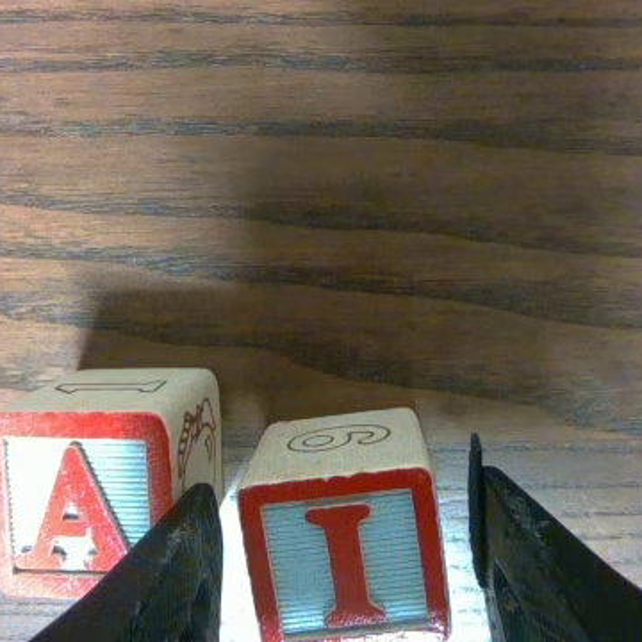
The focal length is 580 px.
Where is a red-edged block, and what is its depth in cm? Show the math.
Position in the image: (339, 491)
Edges: (246, 545), (437, 521)
Apparent size = √((437 − 246)² + (545 − 521)²) = 193 px
Actual size ≈ 2.8 cm
Distance = focal length × actual size ÷ apparent size = 580 × 2.8 ÷ 193 = 8.4 cm
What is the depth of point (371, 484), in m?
0.084
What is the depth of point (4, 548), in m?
0.089
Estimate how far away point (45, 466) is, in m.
0.087
